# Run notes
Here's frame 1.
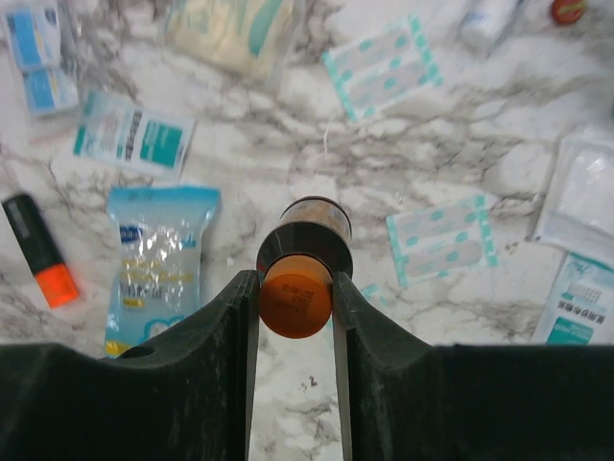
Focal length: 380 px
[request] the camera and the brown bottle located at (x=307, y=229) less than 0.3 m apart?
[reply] yes
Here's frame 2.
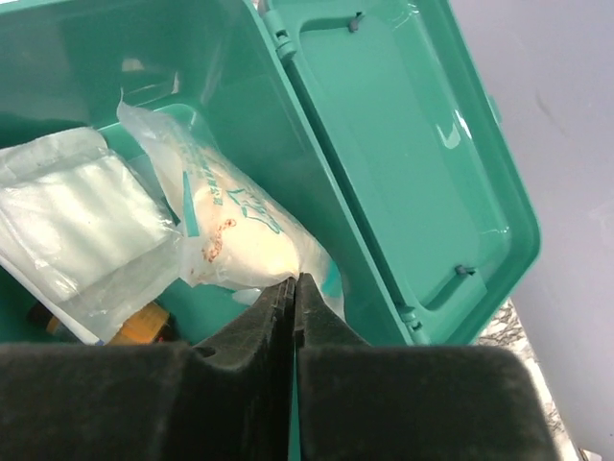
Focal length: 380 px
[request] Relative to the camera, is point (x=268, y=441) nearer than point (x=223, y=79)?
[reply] yes
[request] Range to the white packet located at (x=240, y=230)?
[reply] approximately 0.127 m
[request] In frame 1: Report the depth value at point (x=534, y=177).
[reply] approximately 0.331 m
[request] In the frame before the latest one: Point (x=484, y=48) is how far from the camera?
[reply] approximately 0.318 m
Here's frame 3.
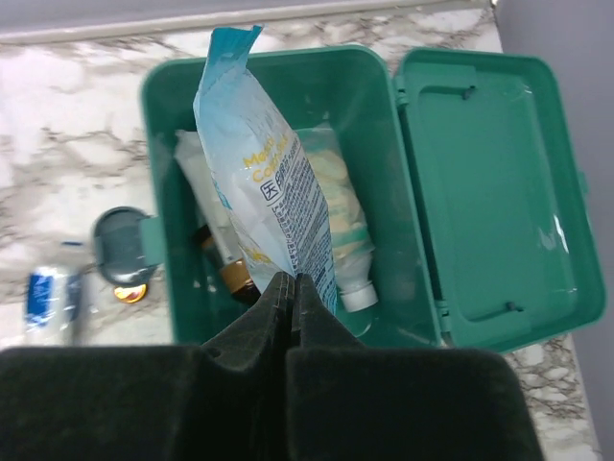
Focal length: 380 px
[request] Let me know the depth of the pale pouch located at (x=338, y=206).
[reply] approximately 0.309 m
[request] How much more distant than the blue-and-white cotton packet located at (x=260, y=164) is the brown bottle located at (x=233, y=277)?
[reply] approximately 0.162 m
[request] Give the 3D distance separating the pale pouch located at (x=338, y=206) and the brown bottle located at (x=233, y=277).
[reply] approximately 0.101 m
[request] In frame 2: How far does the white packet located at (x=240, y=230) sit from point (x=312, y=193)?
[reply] approximately 0.064 m
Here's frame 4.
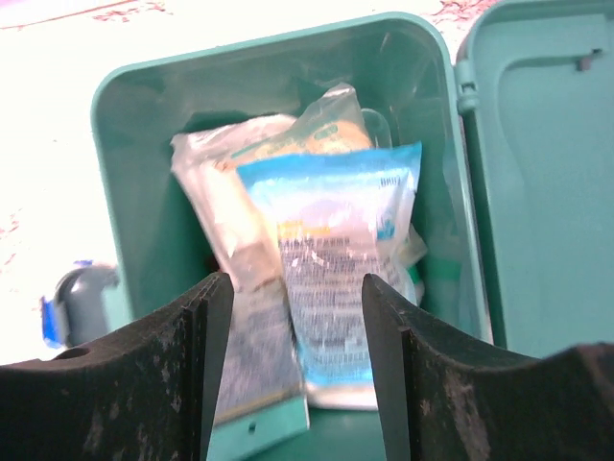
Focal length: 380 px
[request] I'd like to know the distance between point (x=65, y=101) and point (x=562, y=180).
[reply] approximately 0.345 m
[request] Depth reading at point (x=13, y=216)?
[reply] approximately 0.301 m
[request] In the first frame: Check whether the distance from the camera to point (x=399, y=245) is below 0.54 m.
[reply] yes
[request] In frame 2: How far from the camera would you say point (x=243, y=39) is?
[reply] approximately 0.166 m
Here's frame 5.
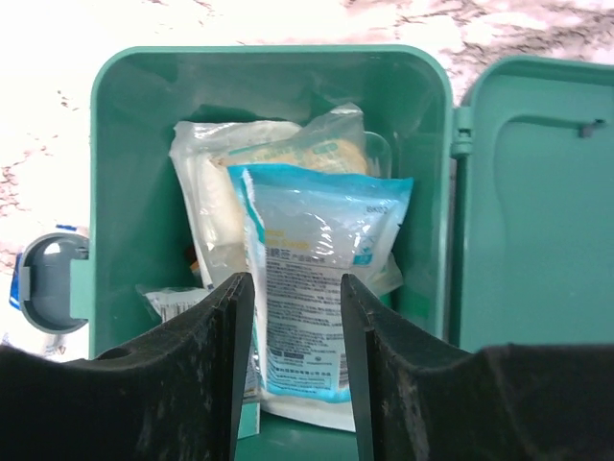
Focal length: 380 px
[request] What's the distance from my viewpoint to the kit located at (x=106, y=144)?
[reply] approximately 0.173 m
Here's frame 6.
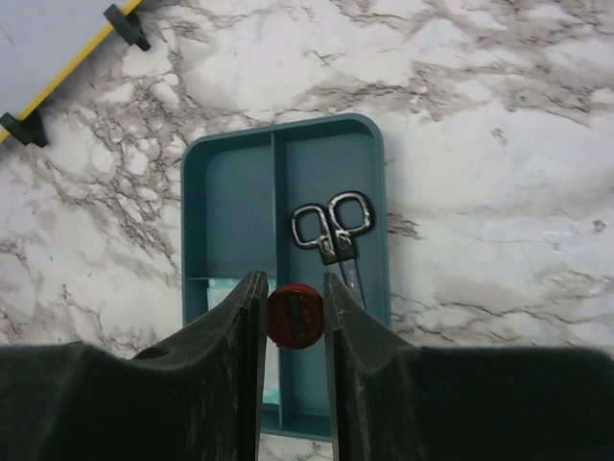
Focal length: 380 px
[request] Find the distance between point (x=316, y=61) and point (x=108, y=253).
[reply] approximately 0.253 m
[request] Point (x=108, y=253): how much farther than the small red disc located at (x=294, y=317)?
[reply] approximately 0.204 m
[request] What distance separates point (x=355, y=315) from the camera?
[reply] approximately 0.097 m
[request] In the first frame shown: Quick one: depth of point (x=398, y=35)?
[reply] approximately 0.327 m
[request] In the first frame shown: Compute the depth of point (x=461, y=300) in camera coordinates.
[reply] approximately 0.337 m
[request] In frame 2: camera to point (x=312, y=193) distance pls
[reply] approximately 0.183 m
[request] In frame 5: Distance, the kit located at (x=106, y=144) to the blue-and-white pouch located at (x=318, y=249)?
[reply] approximately 0.113 m
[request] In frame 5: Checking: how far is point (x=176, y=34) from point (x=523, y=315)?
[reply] approximately 0.305 m
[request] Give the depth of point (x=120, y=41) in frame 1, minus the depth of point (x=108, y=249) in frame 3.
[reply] 0.113 m
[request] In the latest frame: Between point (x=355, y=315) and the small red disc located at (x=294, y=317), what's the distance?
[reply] approximately 0.053 m
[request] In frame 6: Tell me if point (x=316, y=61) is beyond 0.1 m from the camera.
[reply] yes
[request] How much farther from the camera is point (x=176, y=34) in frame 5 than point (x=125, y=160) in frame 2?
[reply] 0.047 m
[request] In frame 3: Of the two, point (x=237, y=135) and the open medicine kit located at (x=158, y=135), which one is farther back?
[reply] the open medicine kit located at (x=158, y=135)
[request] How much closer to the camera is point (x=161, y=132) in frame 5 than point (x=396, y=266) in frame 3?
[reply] 0.050 m
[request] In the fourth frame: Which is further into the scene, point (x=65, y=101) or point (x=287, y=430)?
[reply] point (x=65, y=101)
